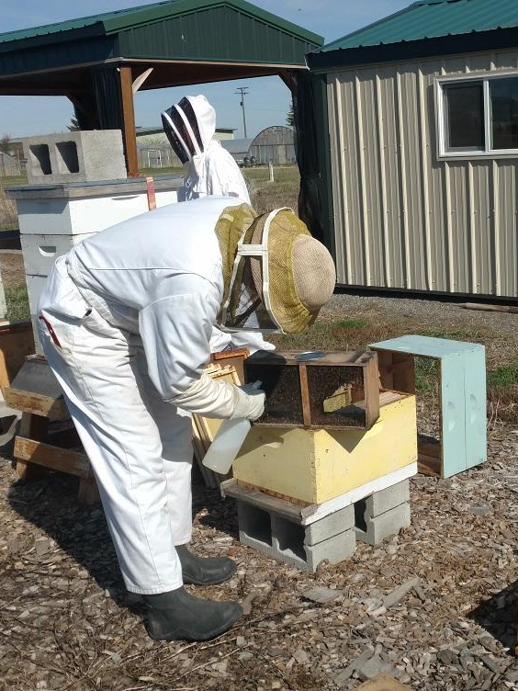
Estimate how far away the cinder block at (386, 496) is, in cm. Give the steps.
Edges: (355, 512), (409, 487)
Physical span ≈ 27.5 cm
Apparent span = √((409 − 355)² + (512 − 487)²) = 60 px
Focal length ≈ 940 px
Distance = focal length × physical span / apparent span = 940 × 27.5 / 60 = 430.8 cm
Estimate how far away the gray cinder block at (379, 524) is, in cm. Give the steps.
Edges: (355, 522), (411, 522)
Physical span ≈ 25.7 cm
Apparent span = 411 − 355 = 56 px
Distance = focal length × physical span / apparent span = 940 × 25.7 / 56 = 431.4 cm
